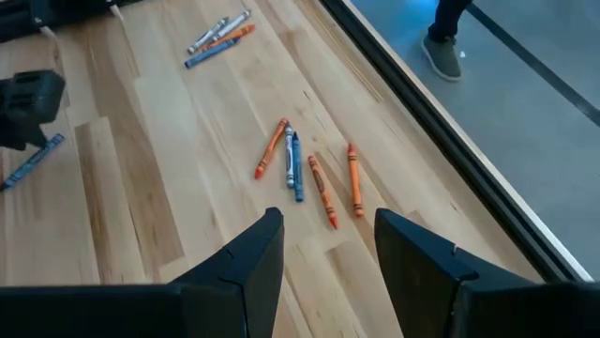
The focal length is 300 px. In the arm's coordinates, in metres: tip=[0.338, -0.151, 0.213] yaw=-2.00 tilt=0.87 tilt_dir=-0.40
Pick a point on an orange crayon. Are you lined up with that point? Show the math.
Orange crayon: at (352, 160)
Where the gripper would land if it went straight down: (325, 295)
Gap right in the image ~ 0.036 m
Gap up in the image ~ 0.149 m
Image right, in the arm's axes = (cos(yaw), sin(yaw)) = (cos(-2.00), sin(-2.00)) = (-0.416, -0.909)
Image up, in the arm's axes = (-sin(yaw), cos(yaw)) = (0.909, -0.416)
Move = gap right * image right + gap up * image up = 0.036 * (-0.416, -0.909) + 0.149 * (0.909, -0.416) = (0.120, -0.095) m
New position = tip + move = (0.338, -0.151) + (0.120, -0.095) = (0.458, -0.246) m
Length of the move = sqrt(0.120**2 + (-0.095)**2) = 0.153 m
Lined up (within 0.02 m)? 0.153 >= 0.02, so no
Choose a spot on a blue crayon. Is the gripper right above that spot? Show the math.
Blue crayon: at (30, 164)
Where the gripper would land if it went straight down: (325, 295)
Gap right in the image ~ -0.364 m
Gap up in the image ~ 0.148 m
Image right, in the arm's axes = (cos(yaw), sin(yaw)) = (cos(-2.00), sin(-2.00)) = (-0.416, -0.909)
Image up, in the arm's axes = (-sin(yaw), cos(yaw)) = (0.909, -0.416)
Move = gap right * image right + gap up * image up = -0.364 * (-0.416, -0.909) + 0.148 * (0.909, -0.416) = (0.286, 0.269) m
New position = tip + move = (0.338, -0.151) + (0.286, 0.269) = (0.624, 0.118) m
Length of the move = sqrt(0.286**2 + 0.269**2) = 0.393 m
Lined up (within 0.02 m)? 0.393 >= 0.02, so no
